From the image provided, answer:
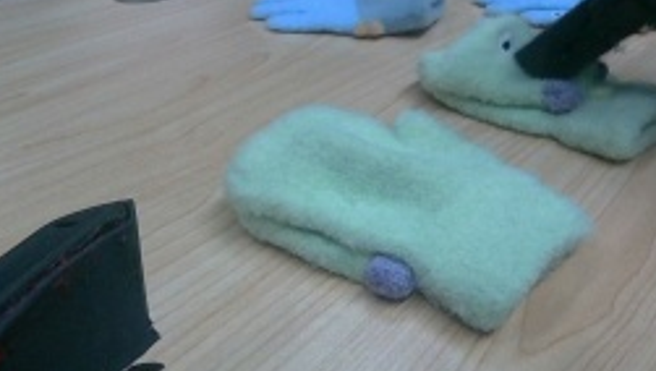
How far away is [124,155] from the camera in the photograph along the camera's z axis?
25.4 centimetres

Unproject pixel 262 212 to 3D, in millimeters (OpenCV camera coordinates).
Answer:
(-21, 9, 190)

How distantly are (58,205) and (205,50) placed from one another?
0.512 ft

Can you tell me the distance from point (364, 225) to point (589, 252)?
0.258 ft

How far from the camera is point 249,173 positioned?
194 millimetres

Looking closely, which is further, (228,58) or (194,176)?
(228,58)

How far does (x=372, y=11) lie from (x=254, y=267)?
0.227 meters

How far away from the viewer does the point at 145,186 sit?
232 mm

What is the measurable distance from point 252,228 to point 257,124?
0.087 m

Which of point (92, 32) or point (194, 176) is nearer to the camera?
point (194, 176)

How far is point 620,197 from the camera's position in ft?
0.691

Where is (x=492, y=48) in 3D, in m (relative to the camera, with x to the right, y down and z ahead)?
(0.078, -0.065, 0.266)

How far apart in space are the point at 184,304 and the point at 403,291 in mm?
68

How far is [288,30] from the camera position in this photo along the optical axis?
0.367 meters

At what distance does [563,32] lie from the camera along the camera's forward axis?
23.4 centimetres

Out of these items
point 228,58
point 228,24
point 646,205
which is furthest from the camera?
point 228,24

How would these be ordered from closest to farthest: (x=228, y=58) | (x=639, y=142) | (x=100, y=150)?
(x=639, y=142)
(x=100, y=150)
(x=228, y=58)

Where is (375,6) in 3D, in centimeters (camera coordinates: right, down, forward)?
(3.0, -11.4, 36.6)

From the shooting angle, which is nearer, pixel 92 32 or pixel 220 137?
pixel 220 137

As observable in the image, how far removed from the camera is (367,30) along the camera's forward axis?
351 mm

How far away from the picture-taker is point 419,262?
16.7 centimetres

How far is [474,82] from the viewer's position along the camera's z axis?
262 mm

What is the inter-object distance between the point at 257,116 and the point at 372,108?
5.6cm
